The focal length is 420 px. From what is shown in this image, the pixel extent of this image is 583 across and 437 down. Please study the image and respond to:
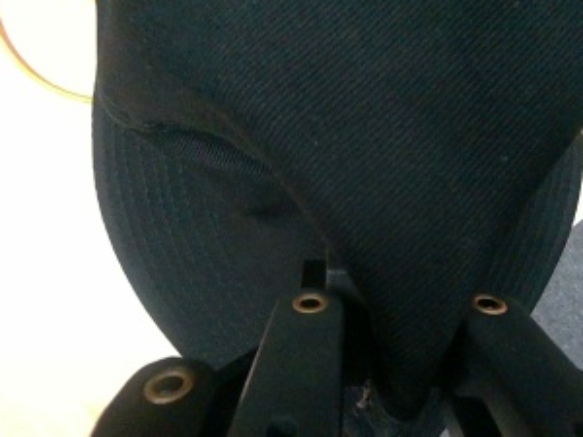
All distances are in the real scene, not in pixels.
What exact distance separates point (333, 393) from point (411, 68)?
2.07 inches

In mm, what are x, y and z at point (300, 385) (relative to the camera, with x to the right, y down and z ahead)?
(1, 23, 57)

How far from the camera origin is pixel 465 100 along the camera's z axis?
0.068 metres

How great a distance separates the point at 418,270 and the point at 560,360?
25 mm

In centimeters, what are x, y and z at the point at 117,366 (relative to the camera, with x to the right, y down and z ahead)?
(-13.0, 11.2, 33.2)

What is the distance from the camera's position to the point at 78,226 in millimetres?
333

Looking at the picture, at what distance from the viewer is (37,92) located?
13.12 inches

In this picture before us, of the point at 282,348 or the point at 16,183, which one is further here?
the point at 16,183

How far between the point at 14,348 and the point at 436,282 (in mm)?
352

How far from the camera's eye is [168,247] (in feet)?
0.548

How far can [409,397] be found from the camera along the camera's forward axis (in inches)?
3.21

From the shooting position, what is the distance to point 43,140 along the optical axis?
1.092 ft

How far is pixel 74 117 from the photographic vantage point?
0.335 m

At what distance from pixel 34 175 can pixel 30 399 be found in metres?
0.165

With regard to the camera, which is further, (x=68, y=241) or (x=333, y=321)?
(x=68, y=241)

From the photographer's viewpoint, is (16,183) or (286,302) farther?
(16,183)

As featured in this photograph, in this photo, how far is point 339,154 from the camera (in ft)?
0.241

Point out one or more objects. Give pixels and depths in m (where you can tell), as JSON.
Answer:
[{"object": "yellow ring", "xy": [16, 45]}, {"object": "hat", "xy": [377, 133], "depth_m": 0.071}]
